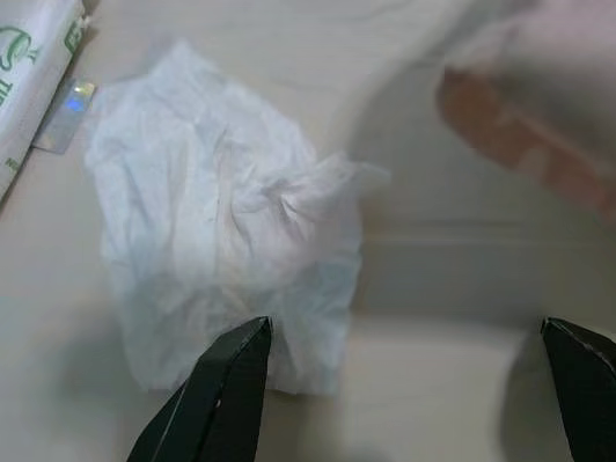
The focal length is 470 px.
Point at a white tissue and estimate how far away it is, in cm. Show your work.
Pixel: (233, 228)
Opposite edges: (104, 214), (359, 222)
Apparent size = √((359 − 104)² + (222 − 214)²) = 255 px
Physical size ≈ 6.6 cm
Distance from the camera = focal length × physical size / apparent size = 470 × 6.6 / 255 = 12.2 cm
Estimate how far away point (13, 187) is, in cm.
12.7
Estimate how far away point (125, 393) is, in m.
0.108
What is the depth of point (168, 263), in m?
0.112
